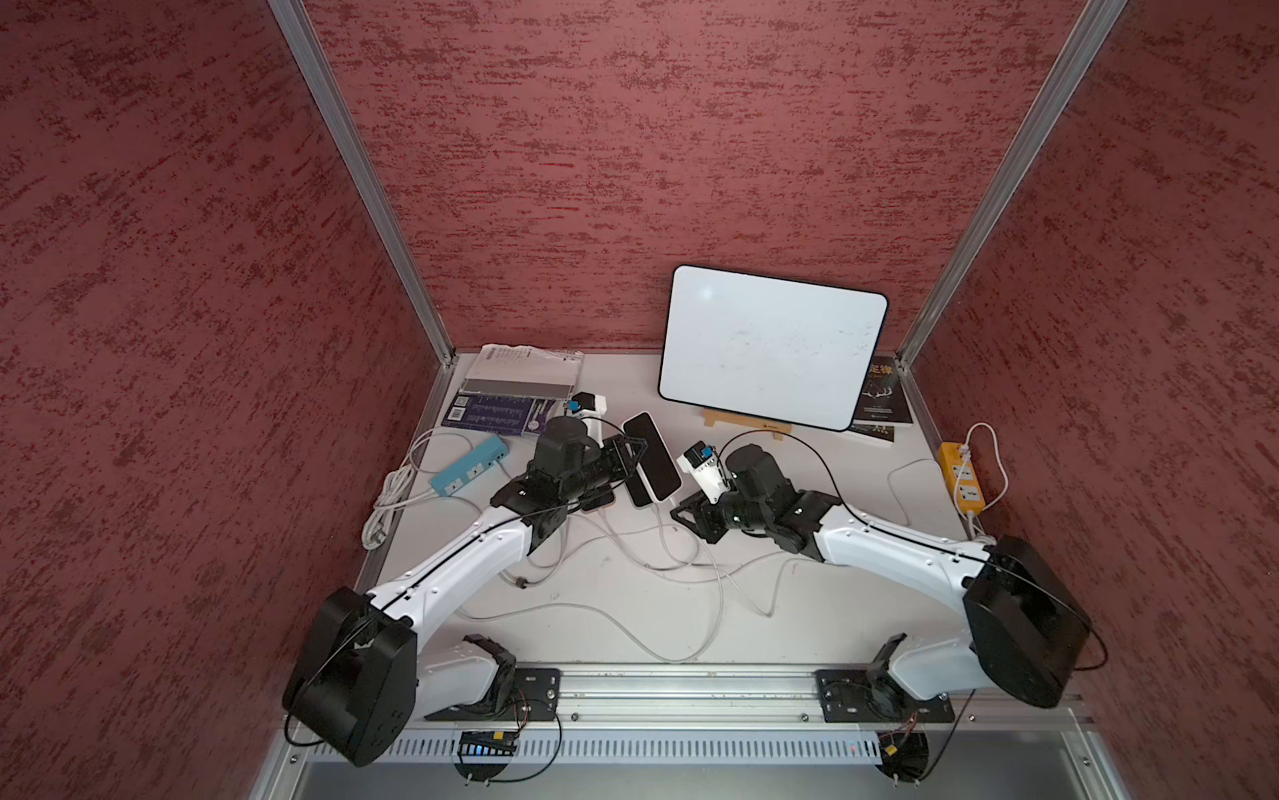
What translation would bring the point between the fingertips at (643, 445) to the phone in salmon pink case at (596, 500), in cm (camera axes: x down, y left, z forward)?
12.2, 9.7, 13.8
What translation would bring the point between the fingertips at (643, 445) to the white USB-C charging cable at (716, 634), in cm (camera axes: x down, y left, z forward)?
31.0, -12.1, -2.2
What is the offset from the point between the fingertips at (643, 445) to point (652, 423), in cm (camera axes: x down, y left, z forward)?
-3.6, -1.5, 2.4
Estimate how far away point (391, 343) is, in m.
1.028
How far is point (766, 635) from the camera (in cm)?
81.5
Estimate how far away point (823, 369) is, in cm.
96.5
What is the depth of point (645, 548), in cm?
91.2
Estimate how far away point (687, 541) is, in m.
0.922
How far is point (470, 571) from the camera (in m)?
0.504
